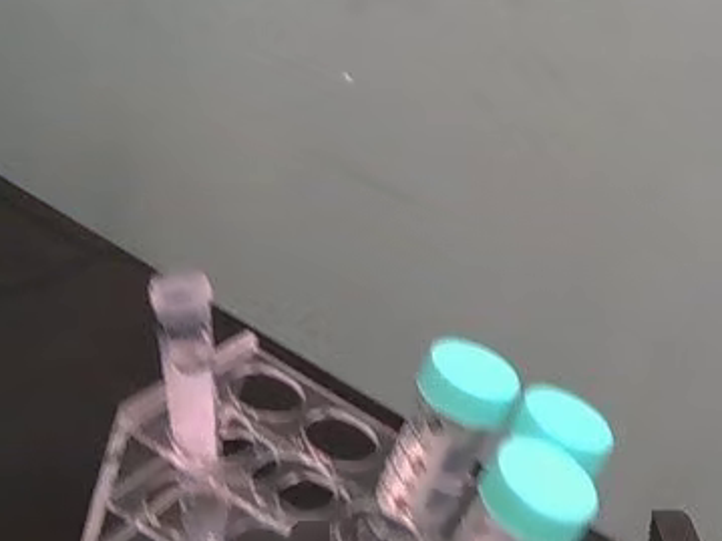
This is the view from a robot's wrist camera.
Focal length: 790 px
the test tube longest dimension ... 7 cm
